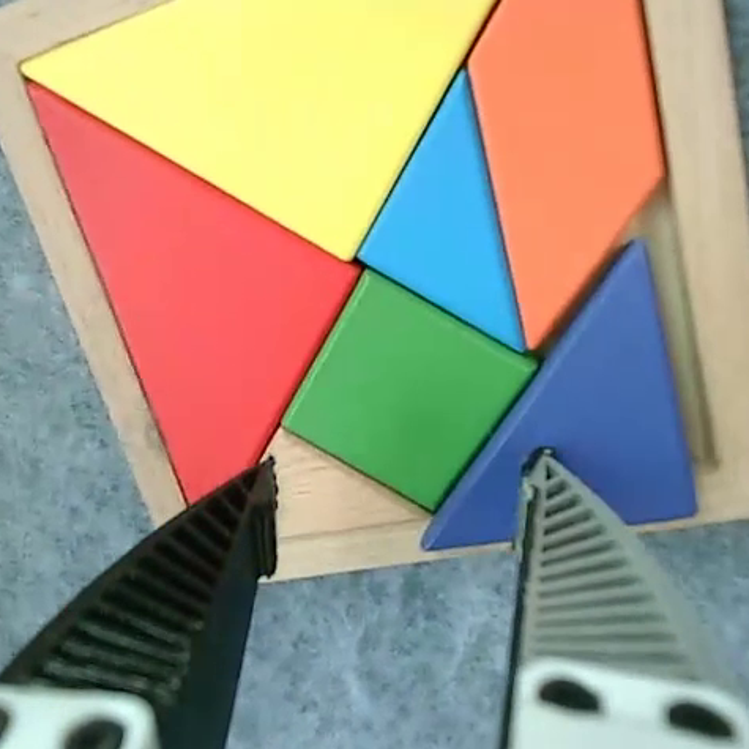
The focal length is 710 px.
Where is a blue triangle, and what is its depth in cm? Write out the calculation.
Location: (434, 240)
Edges: (367, 236), (495, 209)
Apparent size = sqrt((495 - 367)**2 + (236 - 209)**2) = 131 px
Physical size ~ 2.2 cm
Distance from the camera = focal length * physical size / apparent size = 710 * 2.2 / 131 = 11.9 cm
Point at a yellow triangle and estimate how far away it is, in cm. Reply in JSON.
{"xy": [297, 106], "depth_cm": 11.9}
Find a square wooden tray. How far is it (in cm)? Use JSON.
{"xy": [342, 524], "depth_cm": 14.7}
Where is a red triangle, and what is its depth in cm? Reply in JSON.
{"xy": [227, 303], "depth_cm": 13.4}
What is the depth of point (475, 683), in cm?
16.4
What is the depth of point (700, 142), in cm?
11.0
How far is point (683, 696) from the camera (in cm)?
7.2
